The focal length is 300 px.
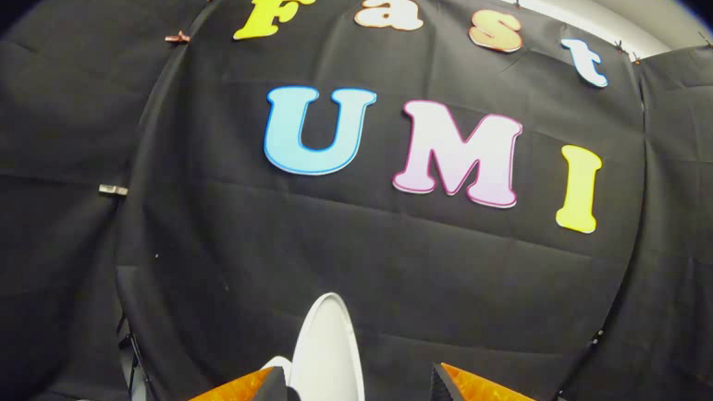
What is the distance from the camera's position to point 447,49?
0.892 m

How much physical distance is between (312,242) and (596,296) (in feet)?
3.390

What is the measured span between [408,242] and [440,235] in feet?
0.326

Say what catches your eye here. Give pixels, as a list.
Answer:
- toilet lid (327, 369)

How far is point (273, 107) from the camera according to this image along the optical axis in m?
0.930

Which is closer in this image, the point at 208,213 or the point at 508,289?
the point at 508,289

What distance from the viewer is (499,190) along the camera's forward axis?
2.721 feet

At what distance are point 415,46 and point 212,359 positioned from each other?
156.2 cm

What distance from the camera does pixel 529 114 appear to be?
83.7 cm

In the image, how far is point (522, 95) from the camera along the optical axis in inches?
33.30

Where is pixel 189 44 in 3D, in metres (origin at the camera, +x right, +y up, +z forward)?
(-0.742, 0.842, 0.988)

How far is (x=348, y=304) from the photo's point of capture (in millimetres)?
868

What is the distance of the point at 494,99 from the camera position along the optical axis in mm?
857

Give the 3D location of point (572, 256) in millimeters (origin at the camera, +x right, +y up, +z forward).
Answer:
(716, -183, 776)

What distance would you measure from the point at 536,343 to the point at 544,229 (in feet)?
1.512

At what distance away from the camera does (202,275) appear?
3.023 ft
